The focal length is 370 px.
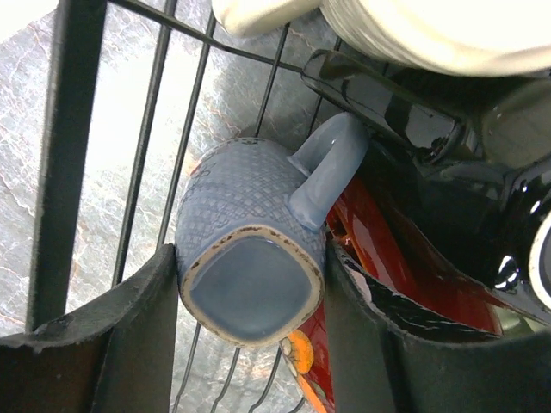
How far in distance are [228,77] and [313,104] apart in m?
0.050

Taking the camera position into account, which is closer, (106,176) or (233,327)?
(233,327)

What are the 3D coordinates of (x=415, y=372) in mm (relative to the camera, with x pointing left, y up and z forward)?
(-23, -28, 63)

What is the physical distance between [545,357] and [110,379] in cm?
6.9

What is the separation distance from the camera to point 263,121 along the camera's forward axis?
8.41 inches

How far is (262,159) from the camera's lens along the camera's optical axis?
0.466 ft

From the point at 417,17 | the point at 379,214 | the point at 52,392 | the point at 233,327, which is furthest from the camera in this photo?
the point at 379,214

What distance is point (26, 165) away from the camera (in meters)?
0.216

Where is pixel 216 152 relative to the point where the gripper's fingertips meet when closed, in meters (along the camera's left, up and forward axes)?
(0.016, 0.041, 0.005)

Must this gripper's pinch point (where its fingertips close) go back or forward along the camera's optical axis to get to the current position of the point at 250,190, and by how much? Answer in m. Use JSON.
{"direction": "back", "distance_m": 0.021}

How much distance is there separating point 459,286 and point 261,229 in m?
0.072

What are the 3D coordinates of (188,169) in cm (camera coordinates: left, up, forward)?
(5.3, 2.2, 22.1)

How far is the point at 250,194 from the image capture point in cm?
12.6

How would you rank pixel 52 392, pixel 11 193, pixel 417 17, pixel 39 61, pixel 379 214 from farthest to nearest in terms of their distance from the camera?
pixel 11 193 → pixel 39 61 → pixel 379 214 → pixel 417 17 → pixel 52 392

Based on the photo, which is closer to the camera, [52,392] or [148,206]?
[52,392]

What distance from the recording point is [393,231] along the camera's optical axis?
0.513 ft

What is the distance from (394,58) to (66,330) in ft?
0.399

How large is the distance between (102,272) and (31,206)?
61mm

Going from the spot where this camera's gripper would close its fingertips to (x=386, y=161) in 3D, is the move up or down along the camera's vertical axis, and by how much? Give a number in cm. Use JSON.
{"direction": "up", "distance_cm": 3.6}

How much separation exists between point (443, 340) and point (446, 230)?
5.8 cm

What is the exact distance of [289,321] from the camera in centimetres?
12.8

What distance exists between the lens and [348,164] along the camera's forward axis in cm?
13.5

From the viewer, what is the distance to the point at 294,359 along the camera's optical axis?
0.615ft

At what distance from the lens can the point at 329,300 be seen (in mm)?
131

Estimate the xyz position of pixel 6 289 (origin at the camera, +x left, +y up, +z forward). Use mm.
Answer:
(185, -57, 245)

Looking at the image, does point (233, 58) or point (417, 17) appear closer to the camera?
point (417, 17)

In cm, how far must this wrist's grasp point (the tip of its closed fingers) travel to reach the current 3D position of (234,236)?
3.6
